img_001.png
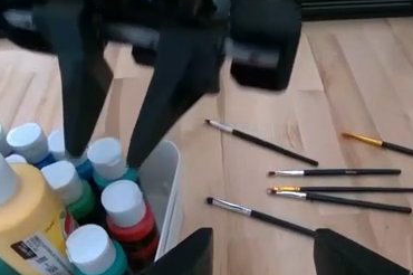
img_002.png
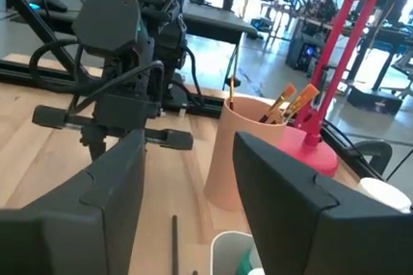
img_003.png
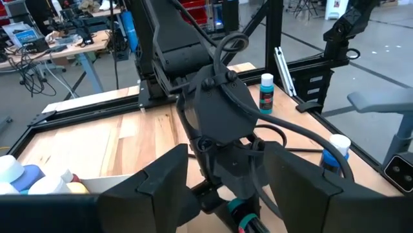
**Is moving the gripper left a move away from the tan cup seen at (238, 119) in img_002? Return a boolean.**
True

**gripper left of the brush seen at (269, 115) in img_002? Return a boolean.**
True

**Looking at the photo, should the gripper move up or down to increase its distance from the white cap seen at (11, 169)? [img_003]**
Up

